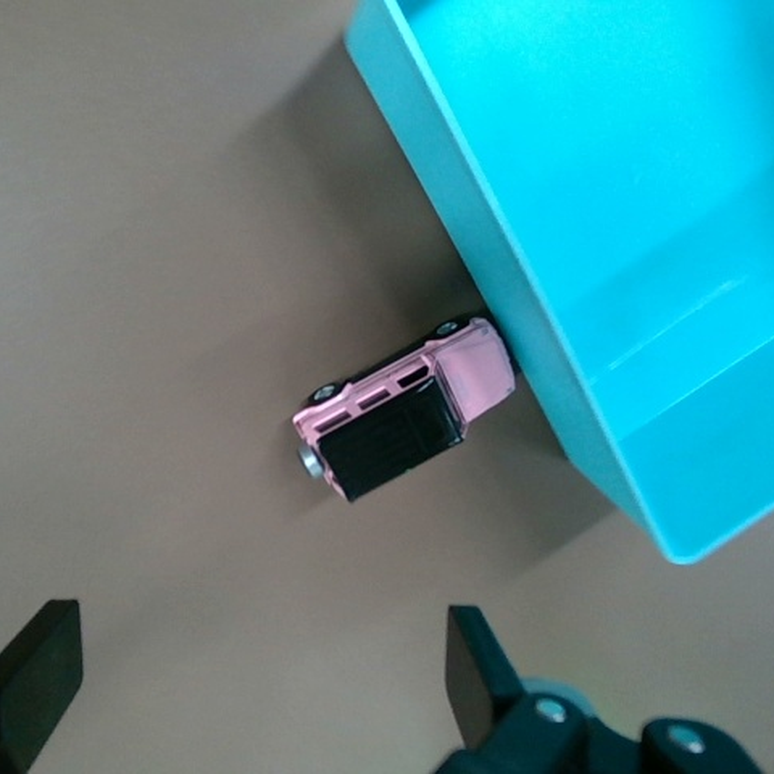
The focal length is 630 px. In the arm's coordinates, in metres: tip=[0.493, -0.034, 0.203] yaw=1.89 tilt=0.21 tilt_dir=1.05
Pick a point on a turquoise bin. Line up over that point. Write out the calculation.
Turquoise bin: at (616, 153)
Going straight down, the gripper lands at: (237, 400)
Error right in the picture ≈ 0.220 m
Error up in the picture ≈ 0.135 m
Picture right, in the arm's axes = (cos(yaw), sin(yaw)) = (cos(1.89), sin(1.89)) = (-0.314, 0.949)
Picture up, in the arm's axes = (-sin(yaw), cos(yaw)) = (-0.949, -0.314)
Move = error right × picture right + error up × picture up = 0.220 × (-0.314, 0.949) + 0.135 × (-0.949, -0.314) = (-0.197, 0.166) m
New position = tip + move = (0.493, -0.034) + (-0.197, 0.166) = (0.296, 0.132) m
Length of the move = √((-0.197)² + 0.166²) = 0.258 m
Already lined up (within 0.02 m)? 0.258 ≥ 0.02, so no
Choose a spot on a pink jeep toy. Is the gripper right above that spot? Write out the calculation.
Pink jeep toy: at (373, 426)
Going straight down, the gripper lands at: (237, 400)
Error right in the picture ≈ 0.067 m
Error up in the picture ≈ -0.004 m
Picture right, in the arm's axes = (cos(yaw), sin(yaw)) = (cos(1.89), sin(1.89)) = (-0.314, 0.949)
Picture up, in the arm's axes = (-sin(yaw), cos(yaw)) = (-0.949, -0.314)
Move = error right × picture right + error up × picture up = 0.067 × (-0.314, 0.949) + (-0.004) × (-0.949, -0.314) = (-0.017, 0.065) m
New position = tip + move = (0.493, -0.034) + (-0.017, 0.065) = (0.476, 0.031) m
Length of the move = √((-0.017)² + 0.065²) = 0.067 m
Lined up (within 0.02 m)? 0.067 ≥ 0.02, so no
